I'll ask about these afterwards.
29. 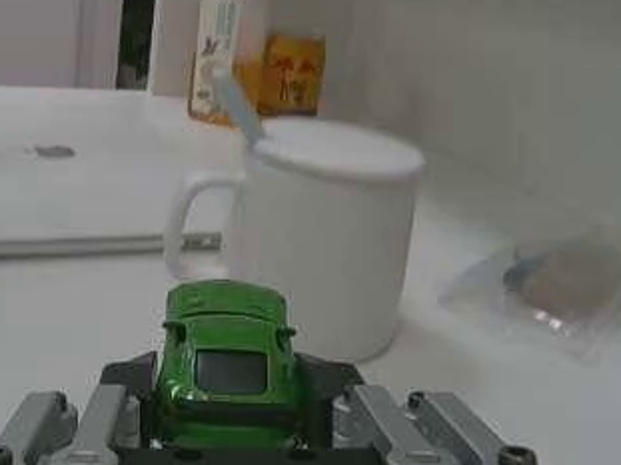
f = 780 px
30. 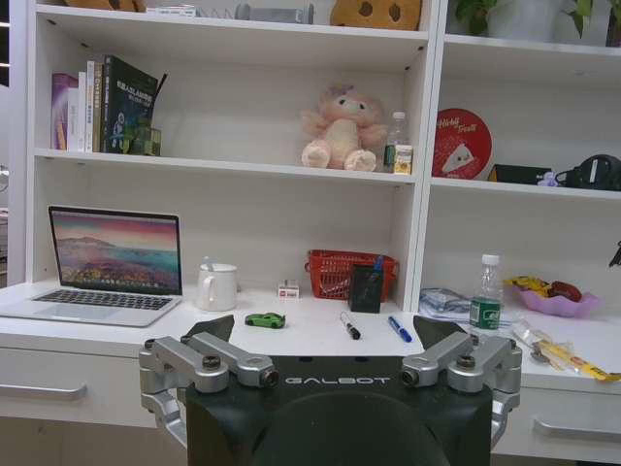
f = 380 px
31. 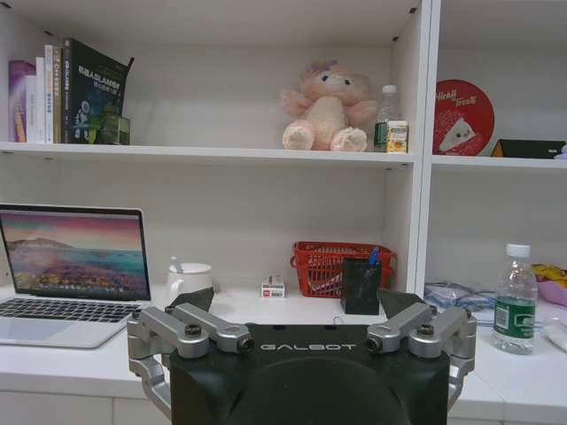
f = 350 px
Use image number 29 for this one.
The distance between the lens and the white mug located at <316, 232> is 34.6 centimetres.
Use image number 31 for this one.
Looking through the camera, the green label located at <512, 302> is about 55.6 centimetres away.
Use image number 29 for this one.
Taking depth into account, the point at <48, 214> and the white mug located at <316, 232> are 19.4 centimetres apart.
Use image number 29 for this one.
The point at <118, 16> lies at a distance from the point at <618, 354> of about 217.0 centimetres.
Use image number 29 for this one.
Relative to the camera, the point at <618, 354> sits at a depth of 43.4 centimetres.
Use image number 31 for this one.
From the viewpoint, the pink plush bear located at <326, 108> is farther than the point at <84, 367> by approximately 37.8 centimetres.
